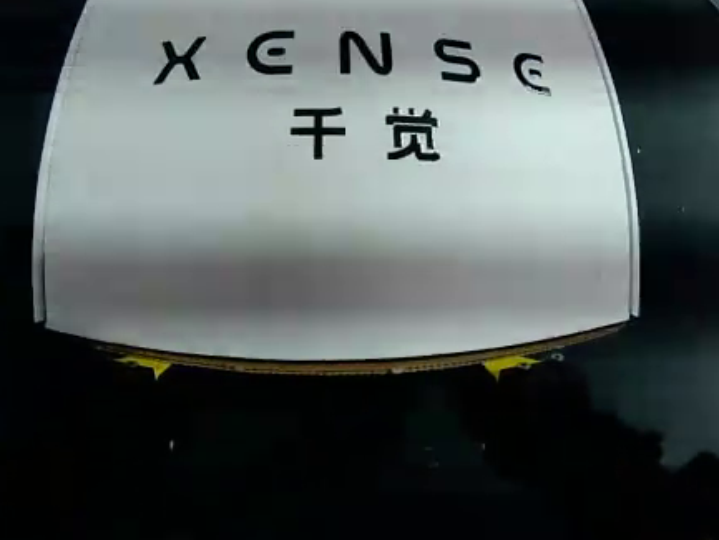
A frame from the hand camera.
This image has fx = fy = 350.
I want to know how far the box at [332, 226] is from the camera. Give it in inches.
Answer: 2.9 in
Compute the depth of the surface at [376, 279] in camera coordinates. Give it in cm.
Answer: 7.6 cm
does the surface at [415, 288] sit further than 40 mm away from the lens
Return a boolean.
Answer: True
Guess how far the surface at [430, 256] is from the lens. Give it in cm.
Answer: 7.8 cm
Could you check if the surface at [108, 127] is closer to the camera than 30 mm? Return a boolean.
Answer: False
